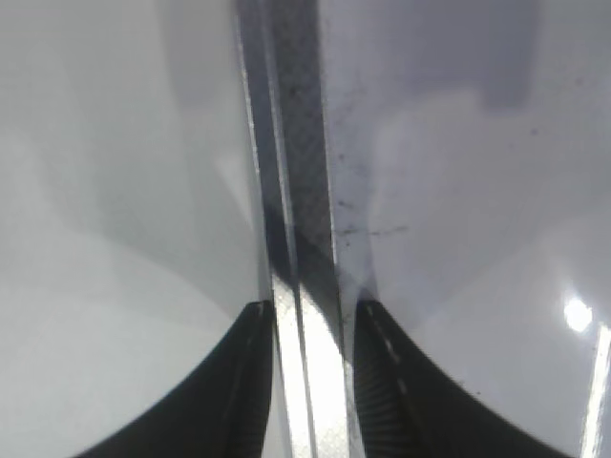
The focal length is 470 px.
what depth is the silver frame rail located at [301, 287] at
Measure in cm.

I'd say 12.2 cm.

Shift needed to aim at the silver frame rail located at [301, 287], excluding any forward motion, in cm?

0.3 cm to the left and 1.1 cm up.

